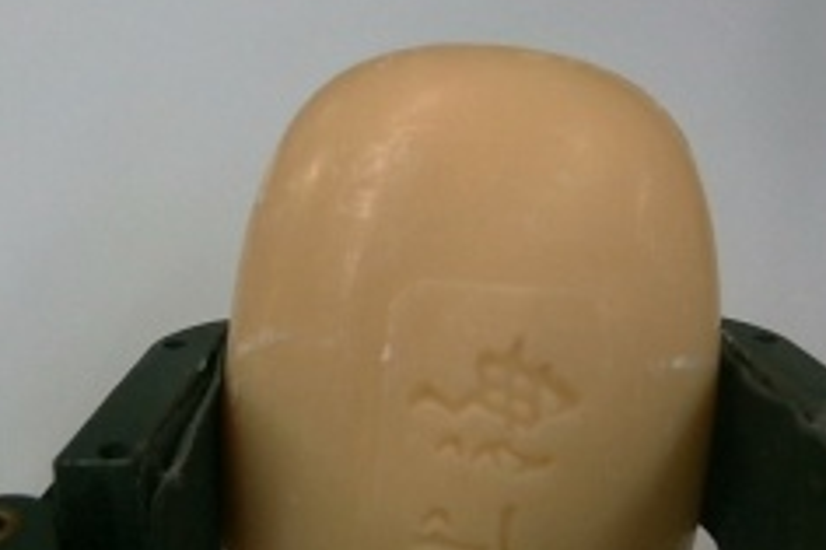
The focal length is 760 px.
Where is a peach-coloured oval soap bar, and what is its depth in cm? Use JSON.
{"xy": [470, 341], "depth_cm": 7.2}
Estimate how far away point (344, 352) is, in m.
0.07
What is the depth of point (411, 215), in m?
0.07
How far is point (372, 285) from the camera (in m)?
0.07
